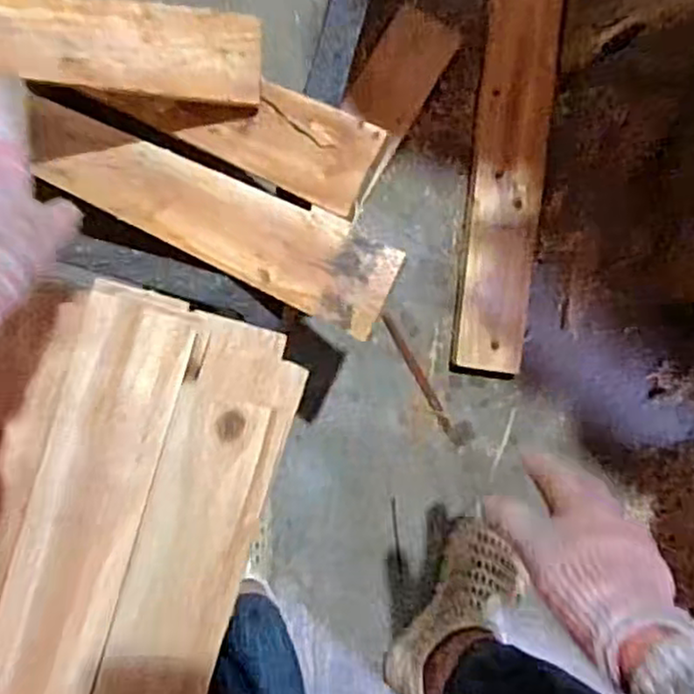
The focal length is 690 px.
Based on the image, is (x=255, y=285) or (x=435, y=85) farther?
(x=435, y=85)

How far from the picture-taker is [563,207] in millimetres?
848

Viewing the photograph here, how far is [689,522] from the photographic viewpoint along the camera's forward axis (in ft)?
3.040

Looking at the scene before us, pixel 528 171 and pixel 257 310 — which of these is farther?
pixel 528 171

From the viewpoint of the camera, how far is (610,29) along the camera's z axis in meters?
0.716

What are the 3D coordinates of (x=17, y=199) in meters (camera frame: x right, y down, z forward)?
(-0.196, -0.088, 0.376)

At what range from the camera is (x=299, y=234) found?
607mm

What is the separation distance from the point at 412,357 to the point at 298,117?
0.351m

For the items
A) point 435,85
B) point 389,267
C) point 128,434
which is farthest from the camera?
point 435,85

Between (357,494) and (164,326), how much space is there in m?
0.441

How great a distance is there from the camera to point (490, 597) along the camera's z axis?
815 mm

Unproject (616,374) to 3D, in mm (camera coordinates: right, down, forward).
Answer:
(316, 23, 896)

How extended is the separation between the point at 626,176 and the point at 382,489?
1.545 feet

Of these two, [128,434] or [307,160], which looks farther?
[307,160]

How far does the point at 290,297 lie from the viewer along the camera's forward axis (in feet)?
1.968

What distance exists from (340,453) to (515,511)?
324mm

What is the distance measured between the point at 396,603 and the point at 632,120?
63.3 centimetres

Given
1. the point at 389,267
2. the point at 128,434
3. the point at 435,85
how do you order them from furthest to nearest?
the point at 435,85, the point at 389,267, the point at 128,434

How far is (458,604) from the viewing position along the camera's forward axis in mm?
828

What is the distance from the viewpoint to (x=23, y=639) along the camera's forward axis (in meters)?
0.498

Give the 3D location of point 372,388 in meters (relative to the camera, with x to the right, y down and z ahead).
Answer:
(0.024, 0.042, 0.845)

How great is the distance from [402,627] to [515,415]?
0.284 m

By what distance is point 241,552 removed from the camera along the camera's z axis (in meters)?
0.527
